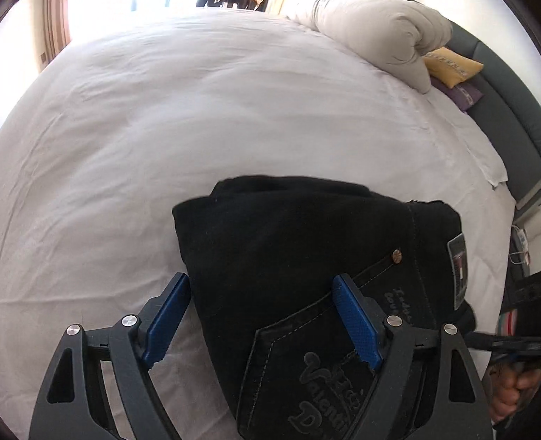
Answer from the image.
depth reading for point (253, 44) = 38 cm
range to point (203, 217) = 14 cm
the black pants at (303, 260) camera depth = 13 cm
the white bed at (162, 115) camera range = 19 cm
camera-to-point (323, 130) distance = 26 cm
